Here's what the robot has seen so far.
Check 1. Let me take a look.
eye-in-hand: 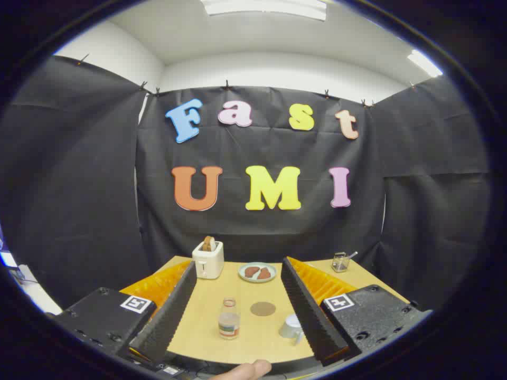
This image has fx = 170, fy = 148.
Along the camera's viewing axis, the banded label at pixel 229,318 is 298 mm out.
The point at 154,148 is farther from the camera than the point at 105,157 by 289 mm.
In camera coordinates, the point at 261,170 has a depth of 1079 mm.
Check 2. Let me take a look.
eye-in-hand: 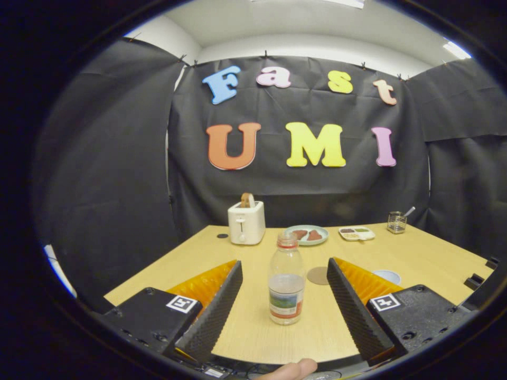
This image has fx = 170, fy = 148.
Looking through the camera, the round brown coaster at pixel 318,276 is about 375 mm away.
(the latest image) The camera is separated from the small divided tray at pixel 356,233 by 646 mm.
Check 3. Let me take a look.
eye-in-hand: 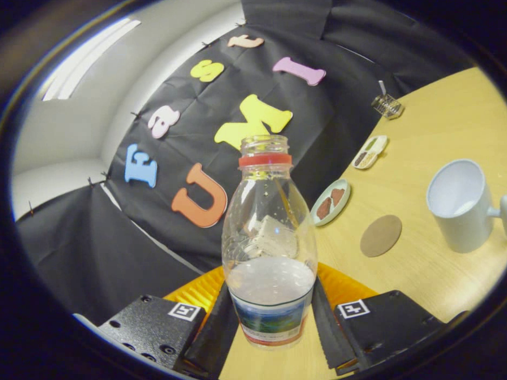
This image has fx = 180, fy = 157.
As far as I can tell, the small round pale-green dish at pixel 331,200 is 562 mm from the camera.
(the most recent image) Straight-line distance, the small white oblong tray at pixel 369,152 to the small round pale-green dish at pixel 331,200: 262 mm.
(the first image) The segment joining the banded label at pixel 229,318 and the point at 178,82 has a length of 1751 mm.
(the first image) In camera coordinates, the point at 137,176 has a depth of 960 mm.
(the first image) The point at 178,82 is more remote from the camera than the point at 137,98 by 237 mm.
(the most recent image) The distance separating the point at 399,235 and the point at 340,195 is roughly 337 mm.
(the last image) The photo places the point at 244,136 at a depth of 848 mm.
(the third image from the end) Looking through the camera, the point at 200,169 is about 1047 mm away.
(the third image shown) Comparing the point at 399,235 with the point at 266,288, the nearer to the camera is the point at 266,288.
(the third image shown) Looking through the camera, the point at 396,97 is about 615 mm away.
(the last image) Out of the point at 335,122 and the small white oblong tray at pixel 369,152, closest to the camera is the small white oblong tray at pixel 369,152.
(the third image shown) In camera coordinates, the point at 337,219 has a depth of 498 mm.
